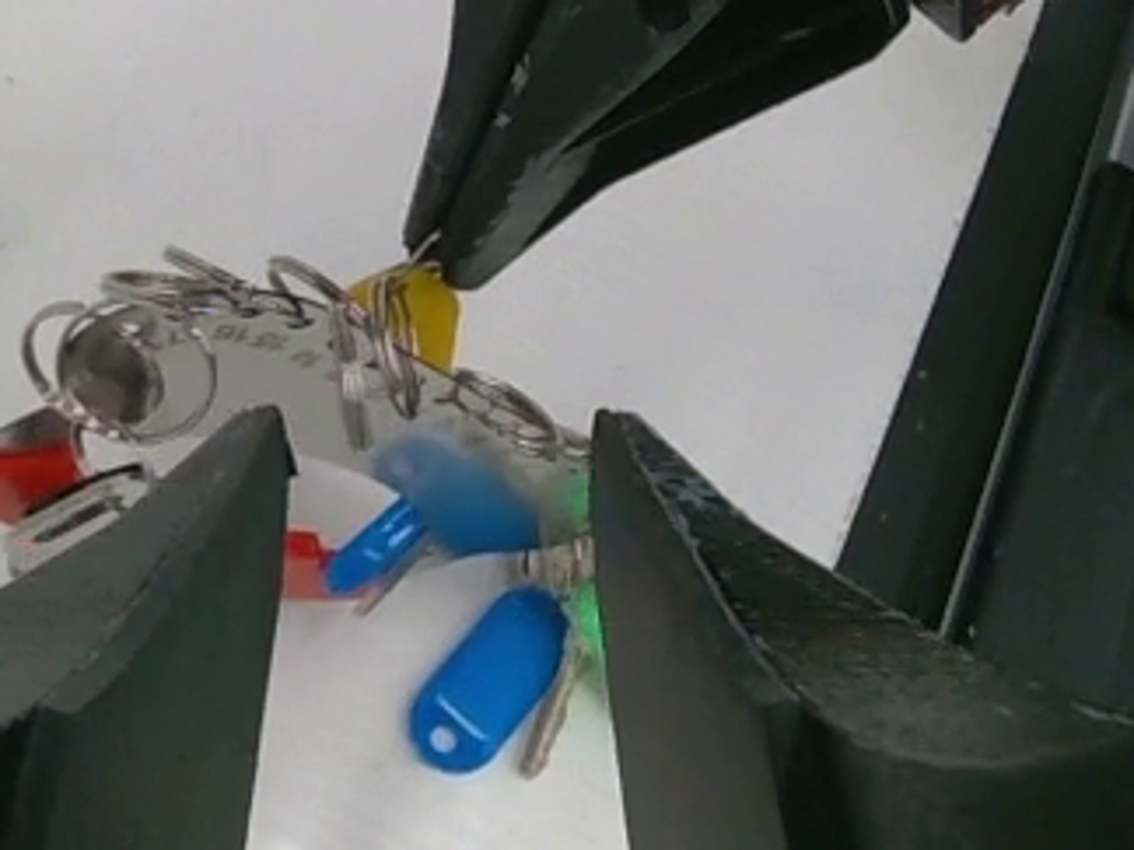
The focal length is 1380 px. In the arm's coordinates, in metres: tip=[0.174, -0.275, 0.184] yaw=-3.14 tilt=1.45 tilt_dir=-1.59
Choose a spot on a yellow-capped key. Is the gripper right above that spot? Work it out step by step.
Yellow-capped key: at (428, 302)
Spot straight below the gripper: (276, 783)
Gap right in the image: about 0.009 m
Gap up in the image: about 0.049 m
Image right, in the arm's axes = (cos(yaw), sin(yaw)) = (cos(-3.14), sin(-3.14)) = (-1.000, -0.002)
Image up, in the arm's axes = (-sin(yaw), cos(yaw)) = (0.002, -1.000)
Move = gap right * image right + gap up * image up = 0.009 * (-1.000, -0.002) + 0.049 * (0.002, -1.000) = (-0.009, -0.049) m
Target = tip + move = (0.174, -0.275) + (-0.009, -0.049) = (0.165, -0.324) m
Distance to move = sqrt((-0.009)^2 + (-0.049)^2) = 0.050 m
Lined up (within 0.02 m)? 0.050 >= 0.02, so no
